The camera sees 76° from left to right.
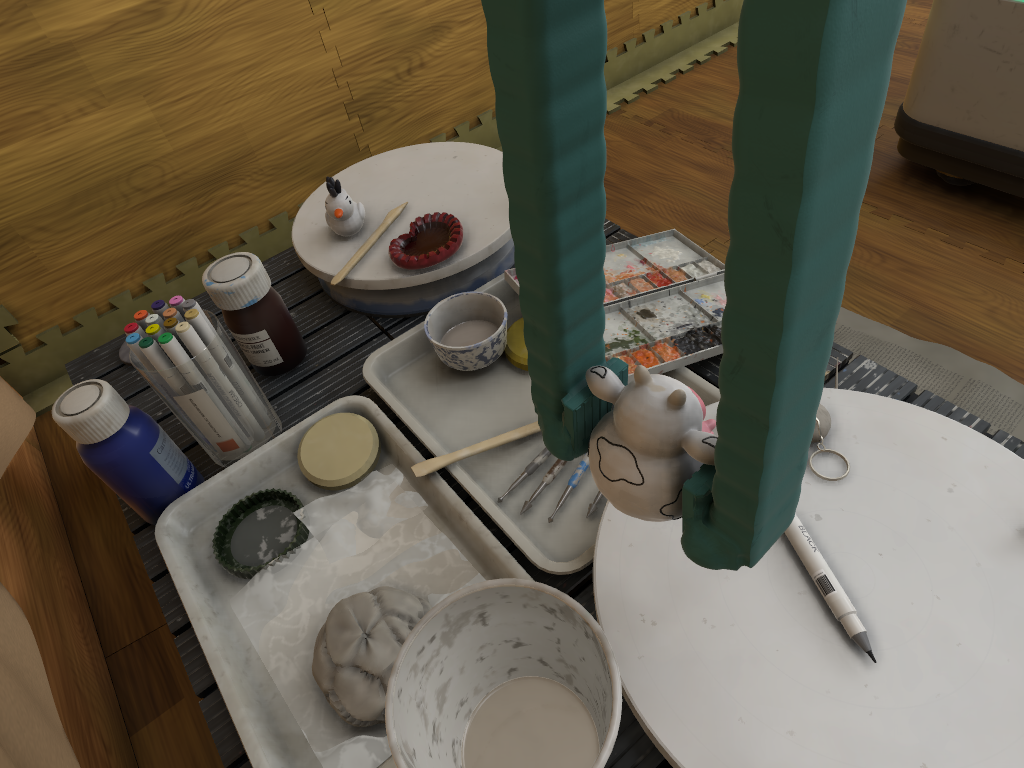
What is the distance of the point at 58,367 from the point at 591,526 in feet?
2.74

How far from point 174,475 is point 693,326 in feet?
1.49

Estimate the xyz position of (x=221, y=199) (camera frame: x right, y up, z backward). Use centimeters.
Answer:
(-41.9, 26.6, -95.1)

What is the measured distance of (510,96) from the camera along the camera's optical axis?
0.20 meters

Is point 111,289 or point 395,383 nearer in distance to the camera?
point 395,383

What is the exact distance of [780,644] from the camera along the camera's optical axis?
1.185 feet

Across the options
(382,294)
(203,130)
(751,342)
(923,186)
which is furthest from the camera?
(923,186)

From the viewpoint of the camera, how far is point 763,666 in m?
0.35

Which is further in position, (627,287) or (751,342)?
(627,287)

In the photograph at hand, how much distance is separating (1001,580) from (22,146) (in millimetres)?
1022

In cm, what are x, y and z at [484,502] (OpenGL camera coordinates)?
(-2.0, -8.8, -48.9)

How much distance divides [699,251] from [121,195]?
2.435 feet

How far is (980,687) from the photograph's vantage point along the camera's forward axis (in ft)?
1.09

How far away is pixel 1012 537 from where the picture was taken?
1.252ft

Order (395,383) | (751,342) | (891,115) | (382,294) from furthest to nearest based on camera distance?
(891,115) → (382,294) → (395,383) → (751,342)

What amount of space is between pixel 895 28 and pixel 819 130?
0.03 m

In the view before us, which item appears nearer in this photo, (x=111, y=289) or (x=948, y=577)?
(x=948, y=577)

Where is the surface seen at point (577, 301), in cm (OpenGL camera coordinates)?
(2.6, 3.3, -26.5)

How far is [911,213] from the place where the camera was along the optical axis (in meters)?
0.91

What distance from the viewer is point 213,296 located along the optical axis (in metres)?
0.58

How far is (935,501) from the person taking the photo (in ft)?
1.32

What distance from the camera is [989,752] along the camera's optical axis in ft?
1.03

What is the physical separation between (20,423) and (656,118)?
1.06 meters
